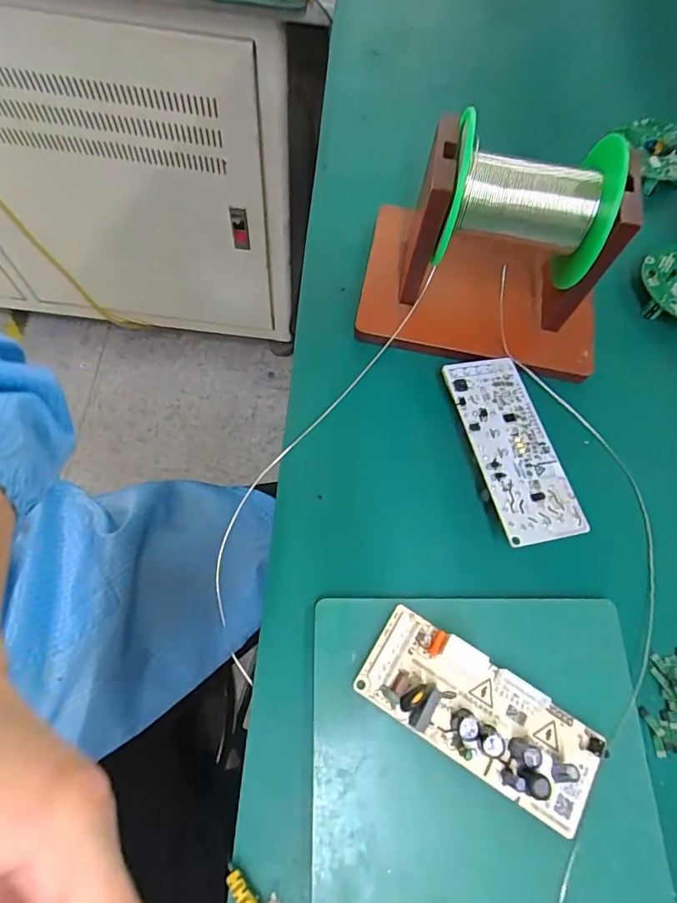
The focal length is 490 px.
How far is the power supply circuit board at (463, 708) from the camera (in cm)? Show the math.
Edge pixels: (374, 643), (589, 792)
Actual size ≈ 11.2 cm
Apparent size = √((589 − 374)² + (792 − 643)²) = 262 px
Distance from the camera = focal length × actual size / apparent size = 490 × 11.2 / 262 = 20.9 cm
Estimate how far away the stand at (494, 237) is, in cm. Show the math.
Edge pixels: (379, 208), (617, 256)
Actual size ≈ 12.9 cm
Apparent size = √((617 − 379)² + (256 − 208)²) = 243 px
Distance from the camera = focal length × actual size / apparent size = 490 × 12.9 / 243 = 26.0 cm
